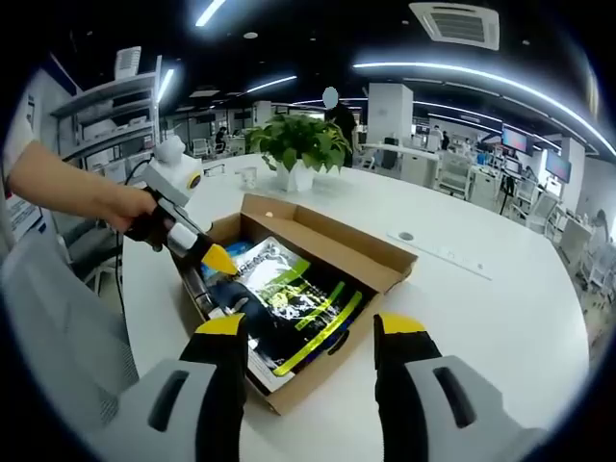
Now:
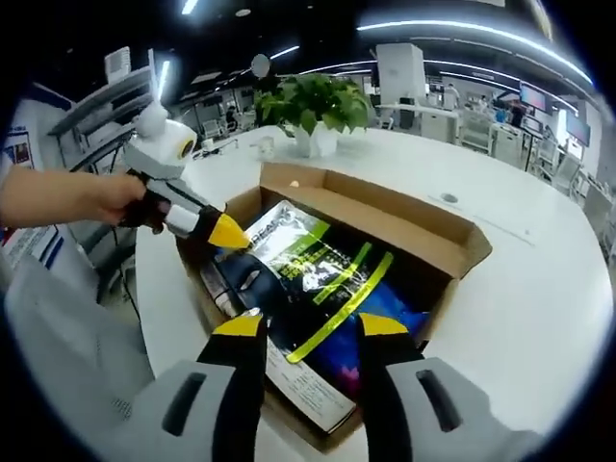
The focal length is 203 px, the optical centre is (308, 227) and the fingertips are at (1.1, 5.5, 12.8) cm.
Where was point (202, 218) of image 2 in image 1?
[199, 239]
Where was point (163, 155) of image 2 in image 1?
[175, 181]
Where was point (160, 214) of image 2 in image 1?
[164, 229]
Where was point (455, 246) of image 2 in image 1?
[396, 273]
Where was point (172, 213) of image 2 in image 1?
[175, 229]
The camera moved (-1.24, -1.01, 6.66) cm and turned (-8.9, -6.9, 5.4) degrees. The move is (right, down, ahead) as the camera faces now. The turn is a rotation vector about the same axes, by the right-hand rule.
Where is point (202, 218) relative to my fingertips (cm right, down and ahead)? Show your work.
Same point in image 1: (199, 239)
Lens distortion: too large to triangulate
Depth by eye ≈ 18.3 cm
Right of the camera ≈ -10.6 cm
Down from the camera ≈ -1.0 cm
From the fingertips = (right, down, depth) - fingertips = (-10.6, -1.0, 18.3) - (1.1, 5.5, 12.8) = (-11.7, -6.5, 5.5) cm
Would the fingertips close on that exact spot? no
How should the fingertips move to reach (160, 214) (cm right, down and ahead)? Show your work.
Same point in image 1: (164, 229)
Lens distortion: too large to triangulate
Depth by eye ≈ 16.5 cm
Right of the camera ≈ -15.0 cm
Down from the camera ≈ -1.4 cm
From the fingertips = (right, down, depth) - fingertips = (-15.0, -1.4, 16.5) - (1.1, 5.5, 12.8) = (-16.1, -6.9, 3.7) cm
Would the fingertips close on that exact spot? no
